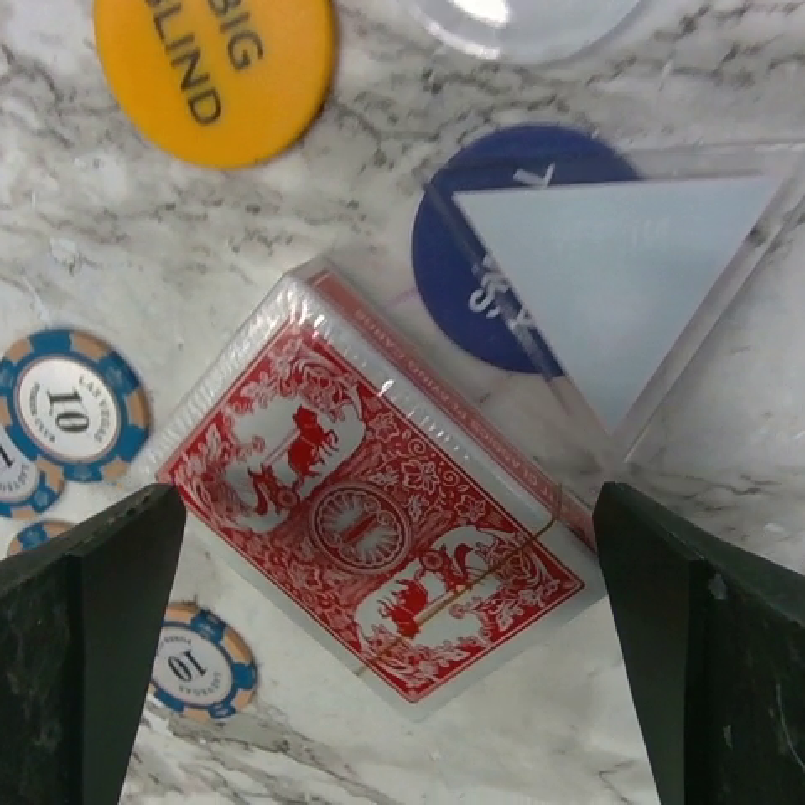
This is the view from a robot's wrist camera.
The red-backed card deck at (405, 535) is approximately 88 millimeters in width.
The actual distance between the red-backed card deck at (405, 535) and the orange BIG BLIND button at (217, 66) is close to 99 millimeters.
